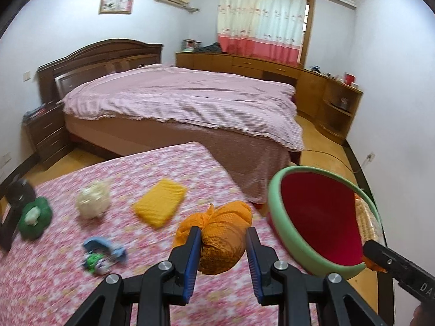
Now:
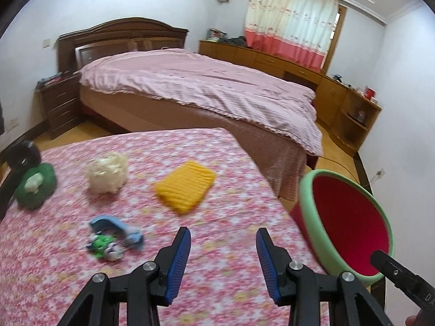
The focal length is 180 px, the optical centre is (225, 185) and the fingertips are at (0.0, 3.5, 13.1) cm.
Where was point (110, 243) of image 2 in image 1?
[100, 259]
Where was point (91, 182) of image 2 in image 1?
[80, 209]
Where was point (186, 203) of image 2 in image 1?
[160, 218]
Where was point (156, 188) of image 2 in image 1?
[135, 208]
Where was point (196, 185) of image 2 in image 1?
[168, 201]
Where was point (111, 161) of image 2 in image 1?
[93, 190]
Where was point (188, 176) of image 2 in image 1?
[161, 193]
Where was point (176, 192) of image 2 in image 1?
[151, 210]
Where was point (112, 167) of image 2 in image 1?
[95, 195]
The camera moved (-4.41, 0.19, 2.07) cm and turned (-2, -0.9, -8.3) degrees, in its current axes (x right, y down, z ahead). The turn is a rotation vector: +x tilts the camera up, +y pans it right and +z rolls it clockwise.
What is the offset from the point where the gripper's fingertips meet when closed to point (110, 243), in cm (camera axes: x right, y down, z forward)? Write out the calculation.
Same point in image 1: (100, 259)
Lens distortion: too large to triangulate
Depth by eye ≈ 15.5 cm
Right of the camera ≈ -12.1 cm
Down from the camera ≈ 6.1 cm
Offset = (right, down, depth) - fingertips = (-12.1, 6.1, 15.5) - (0.0, 3.5, 13.1) = (-12.1, 2.6, 2.4) cm
Between the fingers? no
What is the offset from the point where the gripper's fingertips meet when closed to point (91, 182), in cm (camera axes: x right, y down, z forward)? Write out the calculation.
Same point in image 1: (80, 209)
Lens distortion: too large to triangulate
Depth by eye ≈ 18.5 cm
Right of the camera ≈ -17.2 cm
Down from the camera ≈ -0.5 cm
Offset = (right, down, depth) - fingertips = (-17.2, -0.5, 18.5) - (0.0, 3.5, 13.1) = (-17.2, -4.0, 5.4) cm
Between the fingers? no
